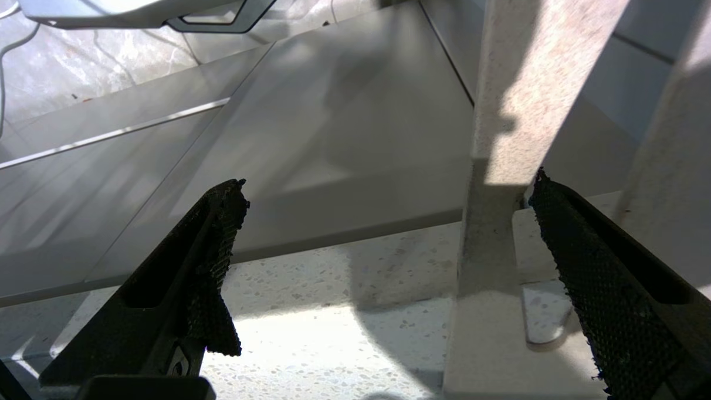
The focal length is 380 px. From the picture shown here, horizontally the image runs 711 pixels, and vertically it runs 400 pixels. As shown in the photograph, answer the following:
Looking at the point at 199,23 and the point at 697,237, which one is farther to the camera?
the point at 199,23

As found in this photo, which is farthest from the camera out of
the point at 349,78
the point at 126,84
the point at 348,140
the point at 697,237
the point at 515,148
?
the point at 126,84

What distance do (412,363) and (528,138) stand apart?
0.385ft

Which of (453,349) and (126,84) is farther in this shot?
(126,84)

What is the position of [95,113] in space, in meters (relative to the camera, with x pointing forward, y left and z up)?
(0.715, 0.492, 0.164)

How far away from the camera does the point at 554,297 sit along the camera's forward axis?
0.154 m

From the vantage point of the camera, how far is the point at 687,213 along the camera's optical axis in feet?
0.395

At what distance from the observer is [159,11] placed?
23.50 inches

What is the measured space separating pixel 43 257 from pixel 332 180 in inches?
9.94

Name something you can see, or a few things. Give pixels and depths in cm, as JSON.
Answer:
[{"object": "cutting board", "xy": [493, 187], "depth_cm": 10.6}]

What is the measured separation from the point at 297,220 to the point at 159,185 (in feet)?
0.615

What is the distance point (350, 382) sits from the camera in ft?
0.602

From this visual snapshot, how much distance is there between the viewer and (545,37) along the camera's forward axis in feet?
0.277

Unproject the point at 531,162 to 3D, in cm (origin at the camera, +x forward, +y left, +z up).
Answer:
(10.2, -4.7, 1.0)

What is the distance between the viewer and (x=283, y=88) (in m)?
0.502

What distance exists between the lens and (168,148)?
17.28 inches

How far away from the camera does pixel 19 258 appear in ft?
1.056

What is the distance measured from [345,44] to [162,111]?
300mm
